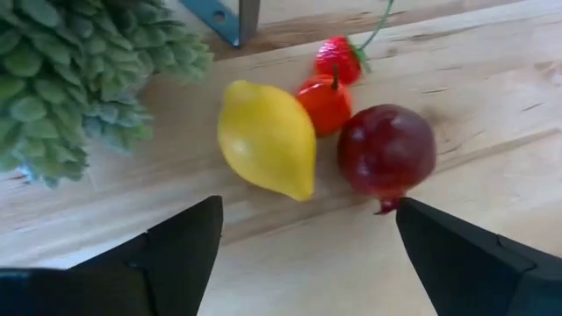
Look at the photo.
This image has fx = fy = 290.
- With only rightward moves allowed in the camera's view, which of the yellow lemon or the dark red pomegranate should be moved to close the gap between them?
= the yellow lemon
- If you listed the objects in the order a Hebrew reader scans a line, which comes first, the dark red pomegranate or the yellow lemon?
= the dark red pomegranate
